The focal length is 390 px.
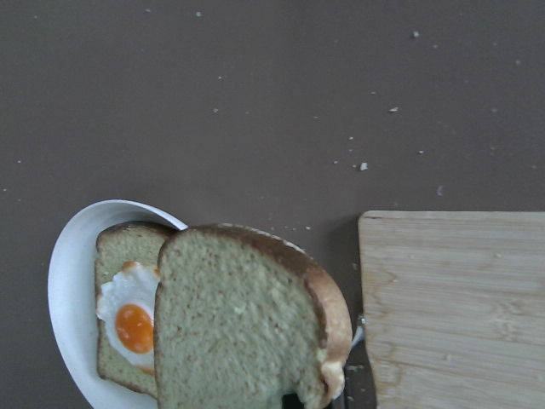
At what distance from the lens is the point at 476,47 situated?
0.666ft

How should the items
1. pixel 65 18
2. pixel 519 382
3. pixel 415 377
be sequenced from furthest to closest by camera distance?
pixel 65 18, pixel 415 377, pixel 519 382

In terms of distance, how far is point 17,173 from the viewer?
394 mm

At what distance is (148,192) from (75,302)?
12.5cm

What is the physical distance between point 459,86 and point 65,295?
13.53 inches

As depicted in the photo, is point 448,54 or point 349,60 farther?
point 349,60

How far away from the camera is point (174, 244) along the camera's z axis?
0.619ft

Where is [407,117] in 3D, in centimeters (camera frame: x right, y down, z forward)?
(7.6, -4.9, 22.3)

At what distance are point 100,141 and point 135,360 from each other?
183 millimetres

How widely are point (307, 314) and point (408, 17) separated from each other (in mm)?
171

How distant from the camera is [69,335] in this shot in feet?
1.14

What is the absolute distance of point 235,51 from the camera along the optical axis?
0.869 ft

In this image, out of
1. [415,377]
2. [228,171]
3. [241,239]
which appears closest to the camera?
[241,239]

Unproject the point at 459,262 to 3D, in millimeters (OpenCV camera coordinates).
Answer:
(97, 31, 205)

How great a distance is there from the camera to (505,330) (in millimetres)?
200

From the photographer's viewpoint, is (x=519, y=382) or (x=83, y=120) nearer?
(x=519, y=382)

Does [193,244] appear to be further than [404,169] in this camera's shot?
No

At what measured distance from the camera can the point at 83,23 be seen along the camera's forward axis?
32.4cm

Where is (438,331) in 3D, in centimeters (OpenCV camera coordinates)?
(9.1, 7.1, 21.7)

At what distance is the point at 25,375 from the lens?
44.6cm

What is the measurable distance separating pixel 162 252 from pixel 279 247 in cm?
7.1

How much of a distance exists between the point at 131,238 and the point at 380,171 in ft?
0.63

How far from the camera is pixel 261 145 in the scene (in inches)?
10.48
